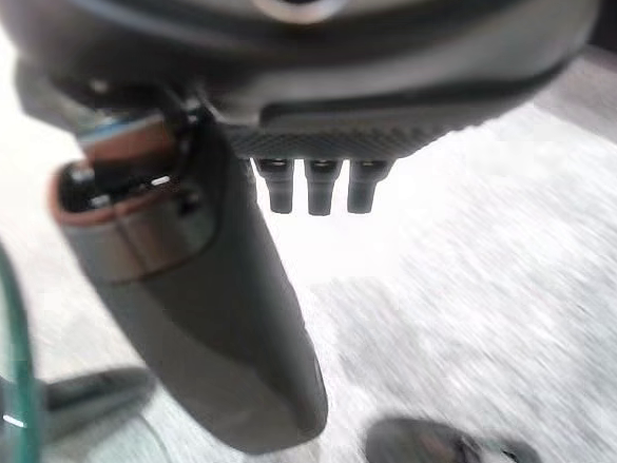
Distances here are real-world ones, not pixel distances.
The estimated distance from pixel <278, 342> to pixel <502, 417> is 0.444 m.
Pixel <124, 353> has a depth from the camera of 0.526 m.
Seen from the camera, pixel <346, 347> lies at a depth of 0.452 m.
The distance of pixel <504, 257> from pixel <346, 347> is about 0.252 m.
